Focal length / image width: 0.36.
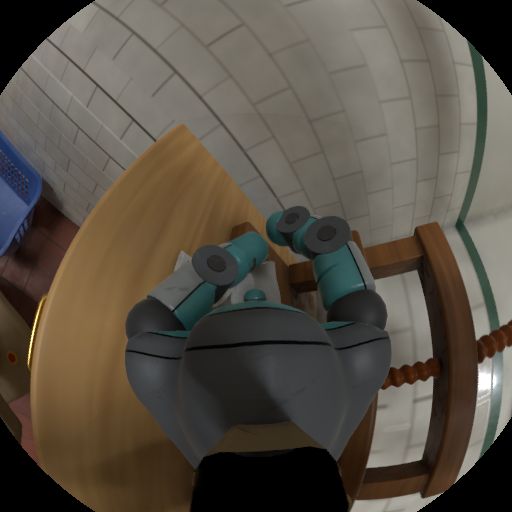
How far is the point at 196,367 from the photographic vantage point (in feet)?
0.092

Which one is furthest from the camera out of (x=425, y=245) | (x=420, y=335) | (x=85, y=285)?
(x=420, y=335)

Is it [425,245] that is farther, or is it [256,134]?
[256,134]

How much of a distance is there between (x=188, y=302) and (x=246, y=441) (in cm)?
5.5

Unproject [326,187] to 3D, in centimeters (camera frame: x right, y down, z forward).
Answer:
(16.9, -16.4, 39.2)

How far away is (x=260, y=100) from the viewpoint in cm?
24.3

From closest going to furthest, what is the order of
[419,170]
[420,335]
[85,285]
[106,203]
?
[85,285] → [106,203] → [419,170] → [420,335]

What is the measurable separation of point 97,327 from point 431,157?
0.613 meters

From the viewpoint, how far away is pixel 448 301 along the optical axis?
13.2 centimetres

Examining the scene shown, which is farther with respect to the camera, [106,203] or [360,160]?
[360,160]

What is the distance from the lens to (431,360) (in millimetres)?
128

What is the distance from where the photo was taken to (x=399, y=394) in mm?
278

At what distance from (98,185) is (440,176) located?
101.6 centimetres

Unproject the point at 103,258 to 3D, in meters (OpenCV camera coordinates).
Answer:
(-0.111, 0.002, 0.100)

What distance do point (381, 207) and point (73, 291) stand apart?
593 mm

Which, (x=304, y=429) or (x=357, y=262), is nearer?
(x=304, y=429)

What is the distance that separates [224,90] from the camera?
227 mm

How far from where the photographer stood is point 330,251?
7.3 centimetres

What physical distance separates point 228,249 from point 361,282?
0.064 m

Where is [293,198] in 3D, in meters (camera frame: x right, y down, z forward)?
(0.094, -0.145, 0.436)

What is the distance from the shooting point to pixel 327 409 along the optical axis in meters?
0.026

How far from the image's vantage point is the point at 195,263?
0.076 m

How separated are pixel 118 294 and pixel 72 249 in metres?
0.048
